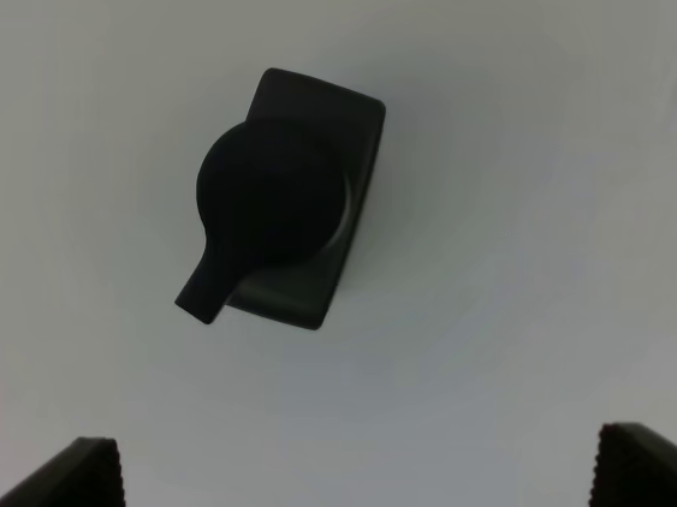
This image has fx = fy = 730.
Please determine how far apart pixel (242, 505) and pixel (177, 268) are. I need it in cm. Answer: 9.5 cm
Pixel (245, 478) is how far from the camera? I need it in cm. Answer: 28.3 cm
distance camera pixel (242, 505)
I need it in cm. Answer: 28.3 cm
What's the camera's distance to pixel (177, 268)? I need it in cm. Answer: 28.6 cm
